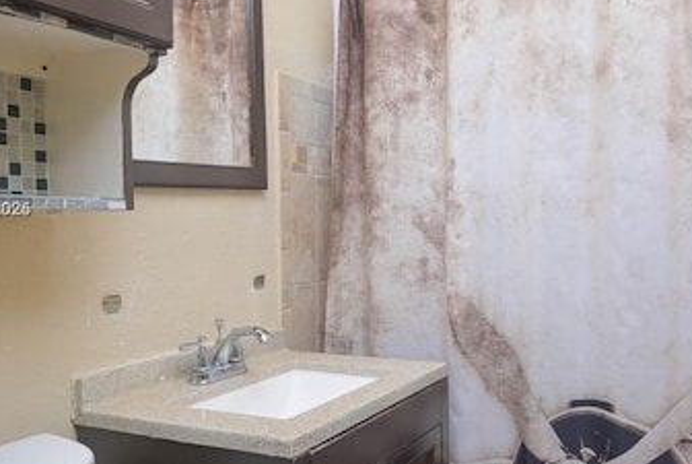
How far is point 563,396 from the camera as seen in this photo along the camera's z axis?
5.34ft

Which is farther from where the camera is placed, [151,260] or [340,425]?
[151,260]

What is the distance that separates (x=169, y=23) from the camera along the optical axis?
113 cm

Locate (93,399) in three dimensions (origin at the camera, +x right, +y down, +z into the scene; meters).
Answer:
(-0.47, 0.32, 1.33)

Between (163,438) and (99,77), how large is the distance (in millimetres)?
654

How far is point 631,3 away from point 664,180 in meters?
0.45

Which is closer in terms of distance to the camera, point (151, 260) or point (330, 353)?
point (151, 260)

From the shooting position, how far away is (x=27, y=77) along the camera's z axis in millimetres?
1239

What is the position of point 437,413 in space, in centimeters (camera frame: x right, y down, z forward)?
(23, 45, 161)

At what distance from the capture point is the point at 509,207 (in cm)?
167

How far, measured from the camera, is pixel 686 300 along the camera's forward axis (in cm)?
149

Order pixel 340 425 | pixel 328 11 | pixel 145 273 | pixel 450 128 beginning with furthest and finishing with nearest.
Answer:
pixel 328 11 > pixel 450 128 > pixel 145 273 > pixel 340 425

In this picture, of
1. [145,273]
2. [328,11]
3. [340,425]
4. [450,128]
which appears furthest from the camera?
[328,11]

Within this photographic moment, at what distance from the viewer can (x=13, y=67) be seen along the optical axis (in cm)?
121

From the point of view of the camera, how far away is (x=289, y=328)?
1.87 m

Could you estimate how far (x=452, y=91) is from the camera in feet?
5.67

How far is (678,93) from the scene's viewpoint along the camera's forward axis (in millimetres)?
1467

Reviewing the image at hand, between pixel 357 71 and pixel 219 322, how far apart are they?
82 cm

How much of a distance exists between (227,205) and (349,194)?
38cm

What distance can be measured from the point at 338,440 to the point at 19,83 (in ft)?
2.82

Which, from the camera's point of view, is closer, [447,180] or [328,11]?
[447,180]

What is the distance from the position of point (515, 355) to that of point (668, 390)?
1.25ft

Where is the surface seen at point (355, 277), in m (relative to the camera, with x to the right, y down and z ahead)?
(0.03, 0.13, 1.90)
